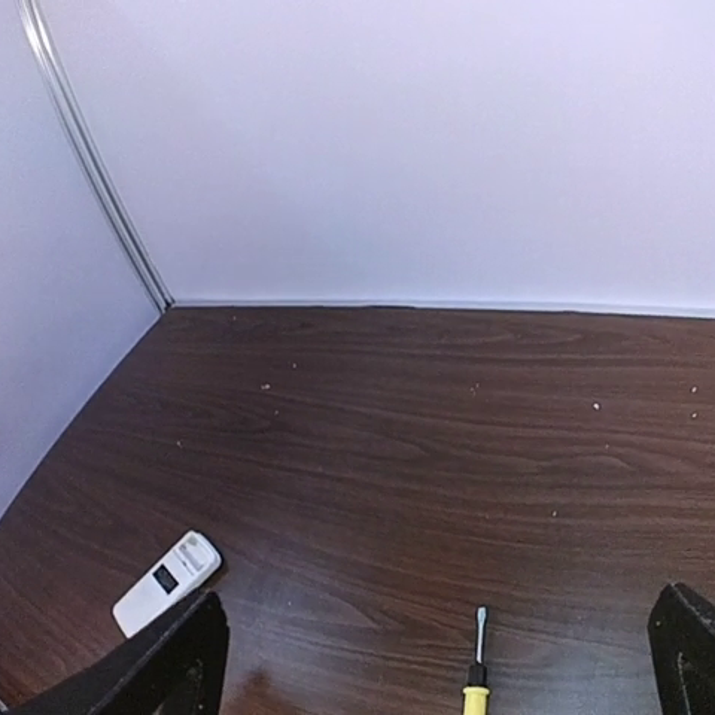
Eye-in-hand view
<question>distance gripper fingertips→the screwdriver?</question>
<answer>~30.2 cm</answer>
